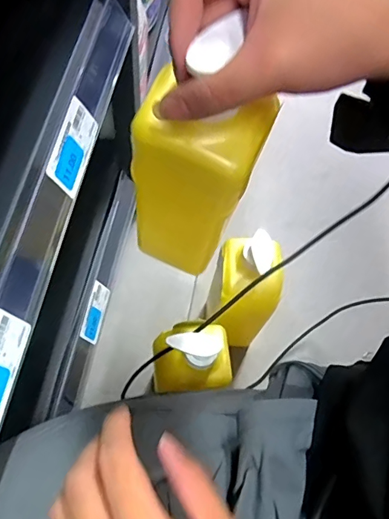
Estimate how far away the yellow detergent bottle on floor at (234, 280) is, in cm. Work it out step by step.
Edges: (262, 229), (231, 346)
Real size ≈ 16.3 cm
Apparent size = sqrt((262 - 231)^2 + (346 - 229)^2) = 121 px
Focal length ≈ 470 px
Depth = focal length * real size / apparent size = 470 * 16.3 / 121 = 63.3 cm
